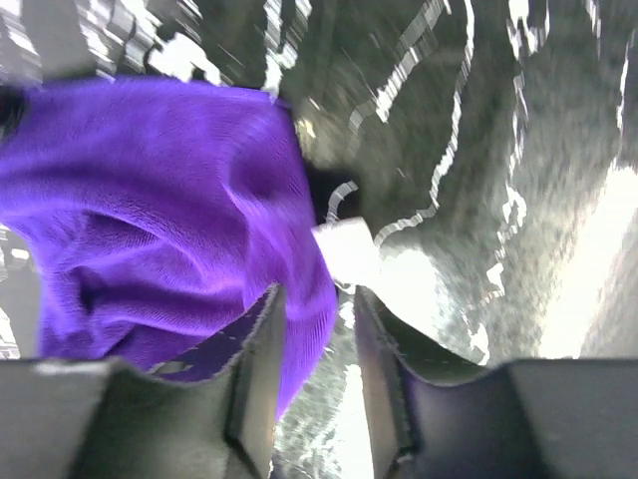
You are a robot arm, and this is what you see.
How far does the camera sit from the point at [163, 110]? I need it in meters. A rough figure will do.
Looks like 0.18 m.
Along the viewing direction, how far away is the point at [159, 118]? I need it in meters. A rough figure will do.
Roughly 0.18 m from the viewpoint.
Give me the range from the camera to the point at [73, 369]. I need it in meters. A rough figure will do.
It's about 0.03 m away.
